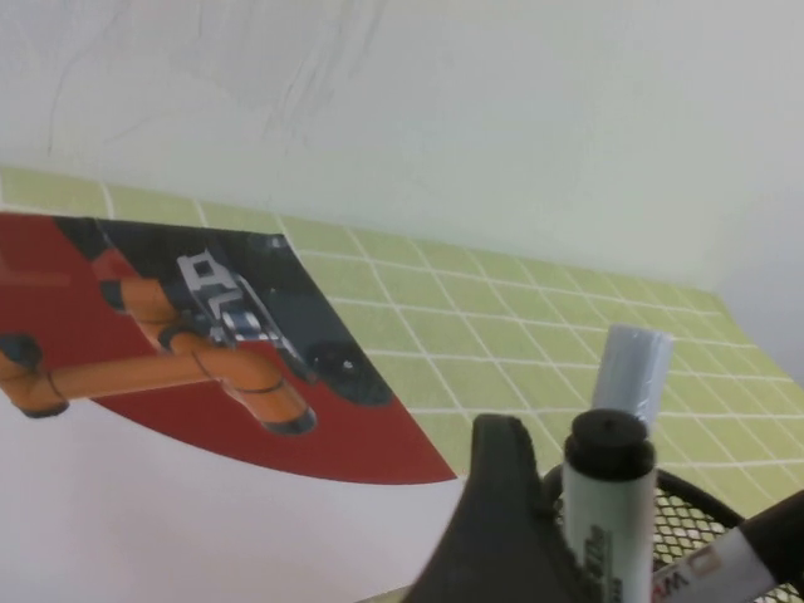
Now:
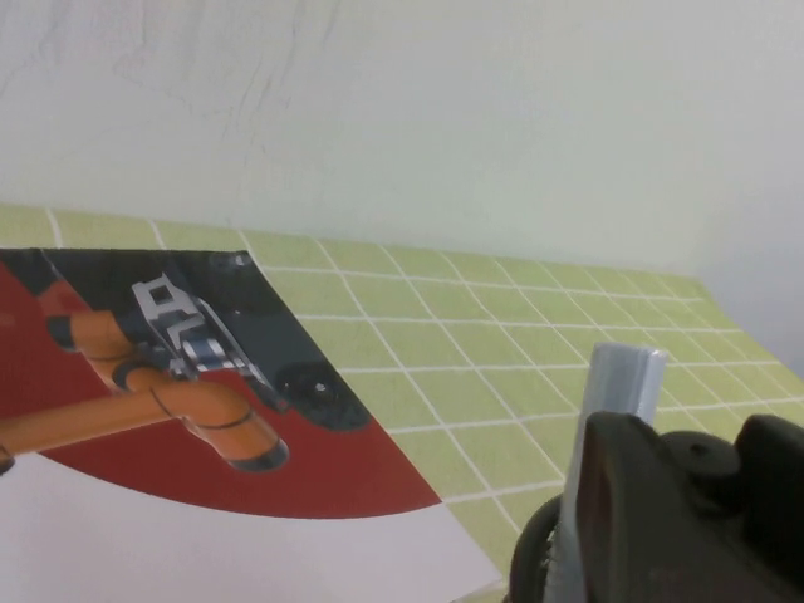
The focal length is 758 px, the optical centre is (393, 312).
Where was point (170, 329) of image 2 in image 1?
[211, 300]
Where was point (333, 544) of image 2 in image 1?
[355, 505]
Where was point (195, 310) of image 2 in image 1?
[234, 285]
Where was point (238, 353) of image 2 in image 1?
[272, 327]
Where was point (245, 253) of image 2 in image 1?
[281, 236]
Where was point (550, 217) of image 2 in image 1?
[575, 224]
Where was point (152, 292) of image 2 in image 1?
[195, 265]
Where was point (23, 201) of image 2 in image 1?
[79, 173]
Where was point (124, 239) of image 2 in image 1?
[171, 215]
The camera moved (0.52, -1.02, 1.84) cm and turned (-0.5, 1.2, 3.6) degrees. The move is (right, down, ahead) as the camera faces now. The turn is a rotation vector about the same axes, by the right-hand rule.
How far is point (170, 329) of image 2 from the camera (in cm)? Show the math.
Same point in image 1: (211, 300)
Lens distortion: small
With the camera's turn undone = (211, 300) rotated by (0.5, -1.2, -3.6) degrees = (194, 305)
Disparity in x = 194 - 170 = 24 px
Pixels from centre = 194 - 393 = -199 px
Depth = (focal length · move right - pixels from centre · move ahead) / disparity = (758 · 0.52 - (-199) · 1.84) / 24 = (394.16 - (-366.16)) / 24 = 760.32 / 24 = 31.7 cm
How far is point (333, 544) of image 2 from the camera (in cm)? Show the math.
Same point in image 1: (355, 505)
Lens distortion: small
With the camera's turn undone = (355, 505) rotated by (0.5, -1.2, -3.6) degrees = (351, 501)
Disparity in y = 501 - 544 = -43 px
Pixels from centre = 501 - 312 = 189 px
Depth = (focal length · move down - pixels from centre · move ahead) / disparity = (758 · (-1.02) - 189 · 1.84) / (-43) = (-773.16 - 347.76) / (-43) = -1120.92 / (-43) = 26.1 cm
